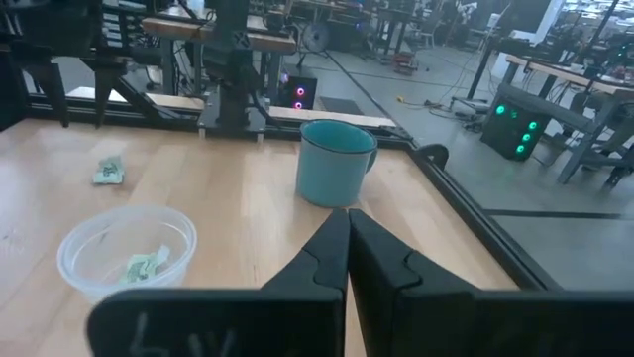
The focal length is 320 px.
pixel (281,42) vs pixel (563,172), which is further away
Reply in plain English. Between pixel (281,42) and pixel (563,172), the object deeper in the scene is pixel (563,172).
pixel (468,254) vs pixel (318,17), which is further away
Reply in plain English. Between pixel (468,254) and pixel (318,17), the object deeper in the scene is pixel (318,17).
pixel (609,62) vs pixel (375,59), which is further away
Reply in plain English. Between pixel (609,62) and pixel (375,59), the object deeper in the scene is pixel (375,59).
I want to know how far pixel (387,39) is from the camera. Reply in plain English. Pixel (387,39) is at a depth of 4.66 meters.
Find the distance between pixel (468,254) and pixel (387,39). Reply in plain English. From pixel (468,254) to pixel (387,39) it is 4.81 meters.
